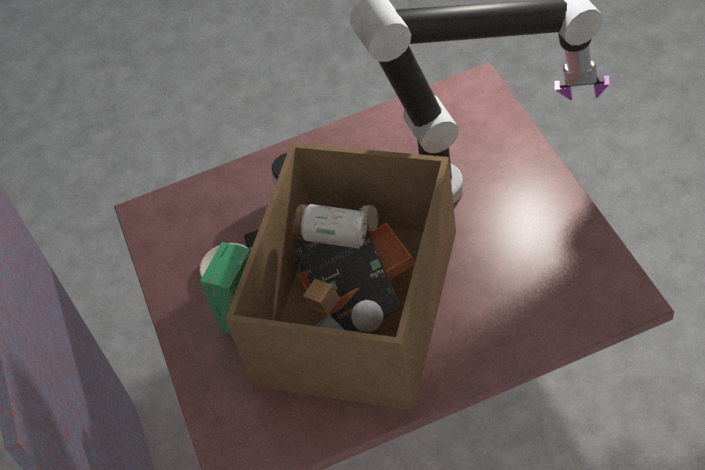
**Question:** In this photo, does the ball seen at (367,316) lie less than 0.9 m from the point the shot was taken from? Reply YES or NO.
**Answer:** NO

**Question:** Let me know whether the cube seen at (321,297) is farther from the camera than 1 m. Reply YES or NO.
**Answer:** YES

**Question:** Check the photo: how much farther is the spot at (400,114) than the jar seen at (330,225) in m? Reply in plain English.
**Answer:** Close to 0.43 m.

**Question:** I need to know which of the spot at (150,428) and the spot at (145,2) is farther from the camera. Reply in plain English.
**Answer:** I think the spot at (145,2).

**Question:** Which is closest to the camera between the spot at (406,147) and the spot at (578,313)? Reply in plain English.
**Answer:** Closer: the spot at (578,313)

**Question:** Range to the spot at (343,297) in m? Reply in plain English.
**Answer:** 1.93 m or so.

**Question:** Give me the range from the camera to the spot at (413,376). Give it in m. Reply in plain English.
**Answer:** The camera is 1.82 m from the spot at (413,376).

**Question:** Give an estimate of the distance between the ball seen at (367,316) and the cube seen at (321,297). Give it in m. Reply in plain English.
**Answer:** About 0.09 m.

